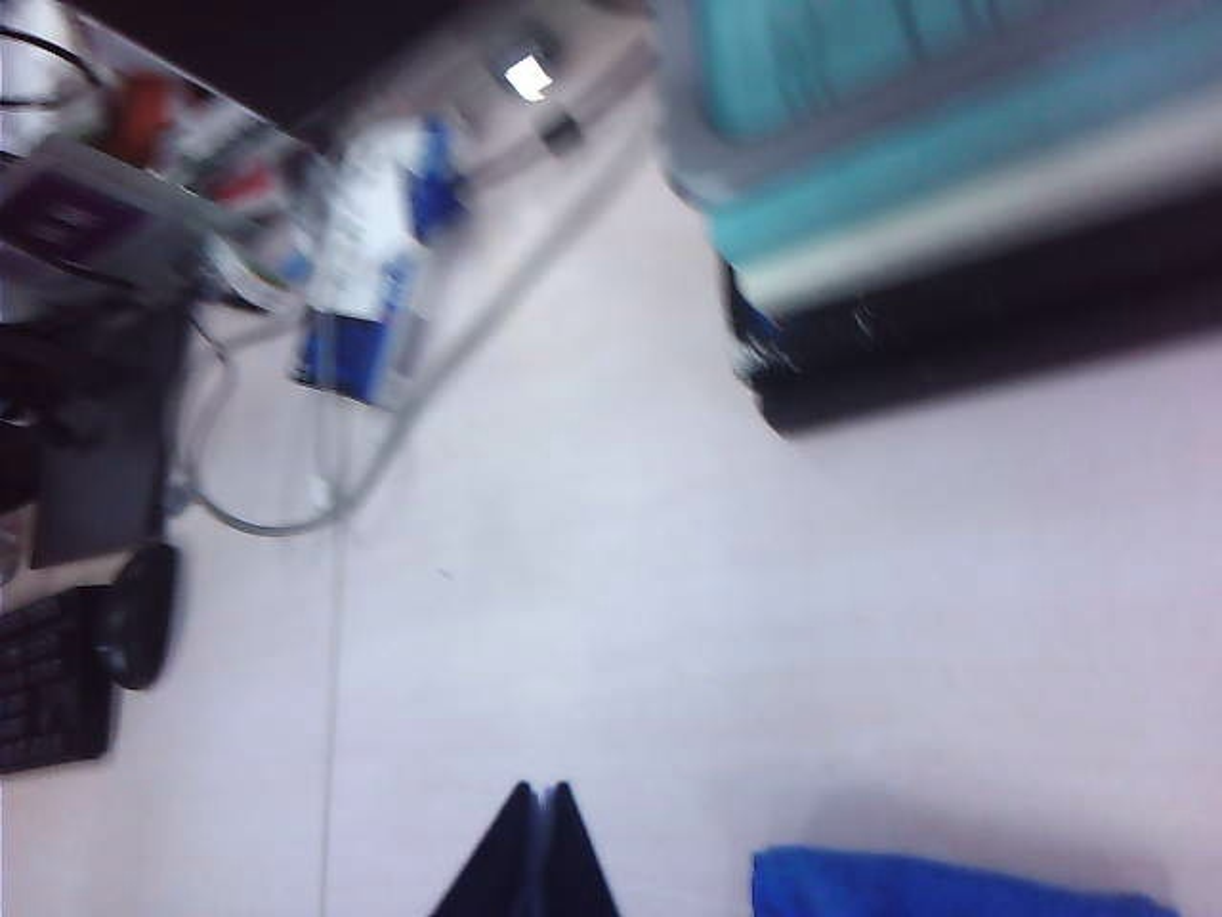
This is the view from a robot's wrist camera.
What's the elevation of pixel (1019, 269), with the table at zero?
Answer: approximately 1.9 inches
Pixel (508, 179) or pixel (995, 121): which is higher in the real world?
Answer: pixel (995, 121)
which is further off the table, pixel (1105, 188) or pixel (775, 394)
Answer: pixel (1105, 188)
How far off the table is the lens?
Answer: approximately 14.2 inches
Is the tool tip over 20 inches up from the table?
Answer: no
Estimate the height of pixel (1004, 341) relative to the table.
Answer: approximately 1.1 inches
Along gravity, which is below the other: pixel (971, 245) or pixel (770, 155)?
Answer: pixel (971, 245)
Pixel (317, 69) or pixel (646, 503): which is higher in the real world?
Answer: pixel (317, 69)
